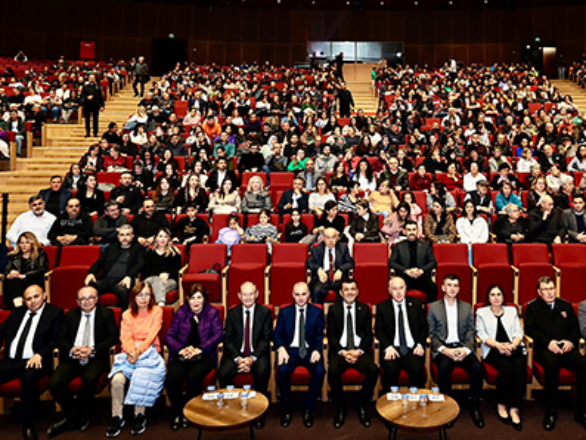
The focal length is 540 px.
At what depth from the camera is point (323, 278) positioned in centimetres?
418

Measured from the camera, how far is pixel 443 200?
213 inches

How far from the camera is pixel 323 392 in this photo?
3315 millimetres

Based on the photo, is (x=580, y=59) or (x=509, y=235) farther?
(x=580, y=59)

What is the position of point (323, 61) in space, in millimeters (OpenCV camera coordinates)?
(1078, -5097, 17332)

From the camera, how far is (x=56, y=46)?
1733cm

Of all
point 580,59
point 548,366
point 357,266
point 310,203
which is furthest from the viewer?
point 580,59

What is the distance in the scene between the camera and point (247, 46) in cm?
1791

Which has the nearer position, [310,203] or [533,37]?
[310,203]

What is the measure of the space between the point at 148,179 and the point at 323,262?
2.87 meters

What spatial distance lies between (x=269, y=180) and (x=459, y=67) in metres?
11.6

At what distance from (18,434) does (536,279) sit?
136 inches

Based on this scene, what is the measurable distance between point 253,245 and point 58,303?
1.50 metres

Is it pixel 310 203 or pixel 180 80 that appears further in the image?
pixel 180 80

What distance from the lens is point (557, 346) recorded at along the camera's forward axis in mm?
2946

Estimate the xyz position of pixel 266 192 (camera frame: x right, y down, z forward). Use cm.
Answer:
(-25, -29, 589)

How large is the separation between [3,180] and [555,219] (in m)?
6.67

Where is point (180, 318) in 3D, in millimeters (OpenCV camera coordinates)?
(-648, 589, 3368)

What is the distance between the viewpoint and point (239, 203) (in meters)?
5.78

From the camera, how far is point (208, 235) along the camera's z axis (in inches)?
206

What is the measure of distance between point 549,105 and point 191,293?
27.6 ft

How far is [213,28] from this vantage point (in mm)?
17931

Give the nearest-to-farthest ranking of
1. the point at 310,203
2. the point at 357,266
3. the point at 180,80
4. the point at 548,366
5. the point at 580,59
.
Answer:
1. the point at 548,366
2. the point at 357,266
3. the point at 310,203
4. the point at 180,80
5. the point at 580,59
